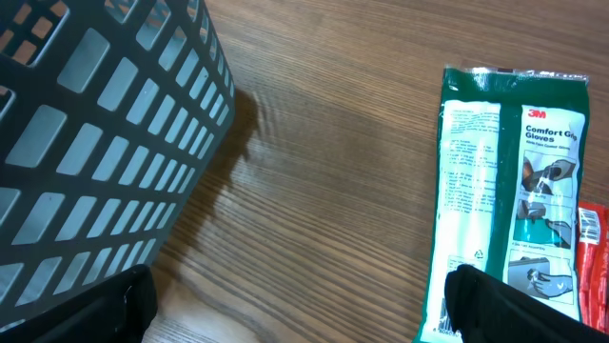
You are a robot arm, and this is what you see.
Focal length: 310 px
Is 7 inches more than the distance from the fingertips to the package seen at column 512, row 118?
no
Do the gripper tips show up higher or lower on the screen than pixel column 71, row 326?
higher
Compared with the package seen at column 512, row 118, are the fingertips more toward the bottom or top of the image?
bottom
